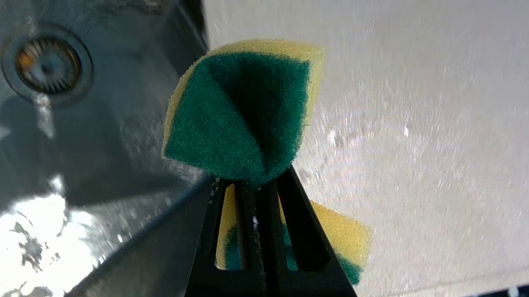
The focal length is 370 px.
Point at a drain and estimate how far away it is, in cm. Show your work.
Pixel: (45, 56)
Edge pixels: (45, 103), (48, 23)
Apparent span = sqrt((48 - 45)^2 + (103 - 23)^2) = 80 px
Real span ≈ 11.9 cm
Distance from the camera = focal length * real span / apparent span = 370 * 11.9 / 80 = 55.0 cm
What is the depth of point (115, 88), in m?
0.57
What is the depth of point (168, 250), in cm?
53.4
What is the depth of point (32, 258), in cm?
47.9
